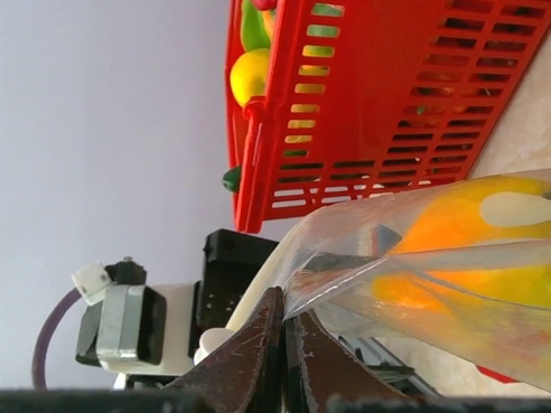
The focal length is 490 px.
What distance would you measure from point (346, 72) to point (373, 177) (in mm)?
123

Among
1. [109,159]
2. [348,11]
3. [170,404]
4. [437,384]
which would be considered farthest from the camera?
[109,159]

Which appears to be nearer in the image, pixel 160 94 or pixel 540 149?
pixel 540 149

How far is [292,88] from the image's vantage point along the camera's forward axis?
1.221 feet

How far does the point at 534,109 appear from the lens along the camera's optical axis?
412 mm

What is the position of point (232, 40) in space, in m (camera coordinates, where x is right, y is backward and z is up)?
(-0.056, -0.647, 0.217)

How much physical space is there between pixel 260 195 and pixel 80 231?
0.467 m

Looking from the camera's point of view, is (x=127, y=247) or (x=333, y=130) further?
(x=127, y=247)

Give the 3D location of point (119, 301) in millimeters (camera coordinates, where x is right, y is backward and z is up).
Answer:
(-86, -270, -53)

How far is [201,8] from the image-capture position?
0.814 metres

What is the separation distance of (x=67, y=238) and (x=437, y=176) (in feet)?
1.947

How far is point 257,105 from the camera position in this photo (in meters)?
0.374

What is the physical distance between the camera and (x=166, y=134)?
2.670ft

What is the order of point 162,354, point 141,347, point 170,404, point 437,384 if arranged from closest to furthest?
point 170,404
point 141,347
point 162,354
point 437,384

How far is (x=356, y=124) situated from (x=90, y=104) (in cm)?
53.0

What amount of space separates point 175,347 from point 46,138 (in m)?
0.600

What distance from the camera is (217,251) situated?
0.308 m

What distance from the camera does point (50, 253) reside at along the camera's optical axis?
0.792m

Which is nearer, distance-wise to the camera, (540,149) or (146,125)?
(540,149)

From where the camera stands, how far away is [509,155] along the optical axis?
1.452ft

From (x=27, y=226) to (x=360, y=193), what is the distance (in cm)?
56.8

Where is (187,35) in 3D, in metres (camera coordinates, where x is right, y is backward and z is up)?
(-0.143, -0.812, 0.280)

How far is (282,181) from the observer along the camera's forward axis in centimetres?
45.1
